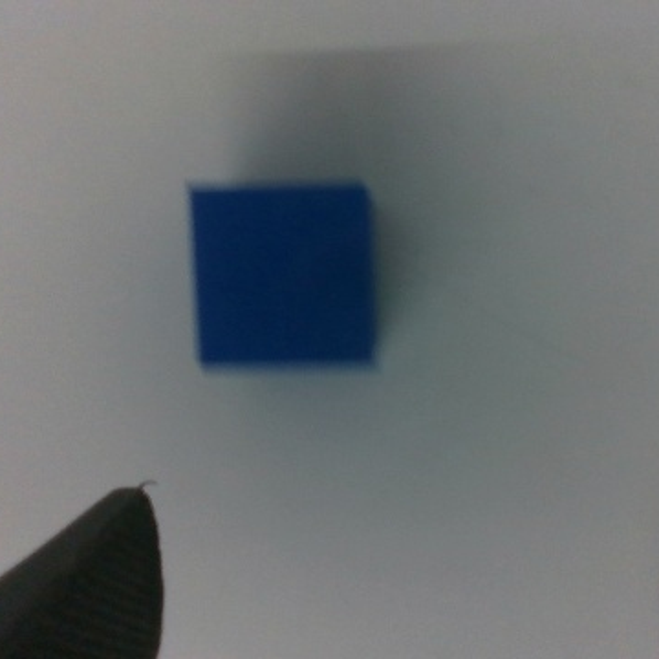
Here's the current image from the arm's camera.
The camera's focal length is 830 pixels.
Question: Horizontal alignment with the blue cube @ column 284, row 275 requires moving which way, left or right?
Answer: Going by the photo, left.

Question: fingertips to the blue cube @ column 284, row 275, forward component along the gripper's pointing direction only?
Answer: The blue cube @ column 284, row 275: 0.116 m.

